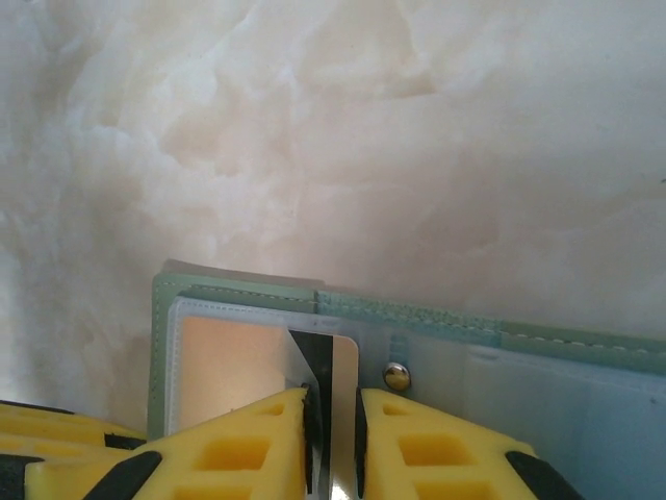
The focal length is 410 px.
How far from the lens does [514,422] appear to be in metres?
0.081

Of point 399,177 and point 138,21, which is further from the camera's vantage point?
point 138,21

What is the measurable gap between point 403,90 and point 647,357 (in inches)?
2.75

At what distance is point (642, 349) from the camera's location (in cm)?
7.1

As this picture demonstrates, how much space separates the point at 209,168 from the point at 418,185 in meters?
0.063

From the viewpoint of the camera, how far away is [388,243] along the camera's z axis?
0.093 metres

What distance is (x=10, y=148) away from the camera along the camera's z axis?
0.581 ft

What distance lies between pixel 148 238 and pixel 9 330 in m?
0.106

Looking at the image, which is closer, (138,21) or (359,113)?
(359,113)

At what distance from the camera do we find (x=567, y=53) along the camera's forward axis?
0.245 feet

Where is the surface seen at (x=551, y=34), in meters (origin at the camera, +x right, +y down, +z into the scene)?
(0.041, -0.041, 0.076)

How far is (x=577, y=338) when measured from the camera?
75 millimetres

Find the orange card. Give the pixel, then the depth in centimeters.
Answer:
(224,365), 11.5 centimeters

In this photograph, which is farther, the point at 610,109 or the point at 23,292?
the point at 23,292

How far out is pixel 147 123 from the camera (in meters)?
0.132

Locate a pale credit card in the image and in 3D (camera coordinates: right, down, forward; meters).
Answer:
(341, 365), at (0.002, 0.026, 0.097)

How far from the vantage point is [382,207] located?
94 mm

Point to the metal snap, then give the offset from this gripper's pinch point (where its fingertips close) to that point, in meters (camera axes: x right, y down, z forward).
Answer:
(394, 375), offset (0.013, -0.008, -0.001)

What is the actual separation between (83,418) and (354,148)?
132 millimetres

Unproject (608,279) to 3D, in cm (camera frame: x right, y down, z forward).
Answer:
(4.9, 0.5, 7.3)
